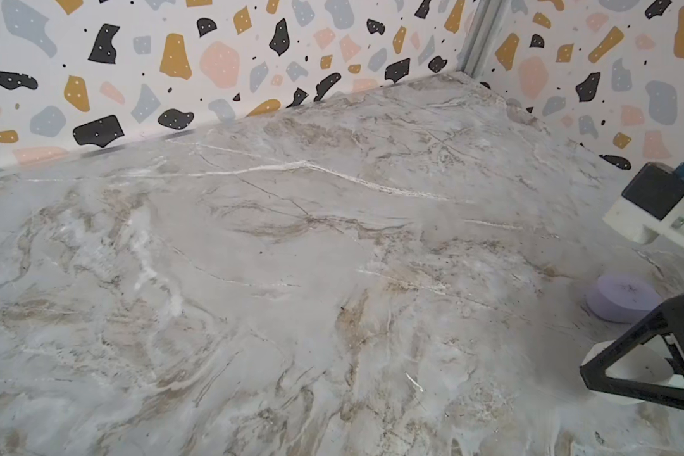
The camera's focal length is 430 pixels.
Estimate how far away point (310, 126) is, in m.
0.592
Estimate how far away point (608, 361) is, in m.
0.296
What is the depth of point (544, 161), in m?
0.594
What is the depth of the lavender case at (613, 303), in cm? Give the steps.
True size ≈ 5.4 cm
Endpoints: (596, 317), (642, 280)
Apparent size = √((642 - 596)² + (317 - 280)²) = 59 px
Distance = focal length · true size / apparent size = 430 · 5.4 / 59 = 39.4 cm
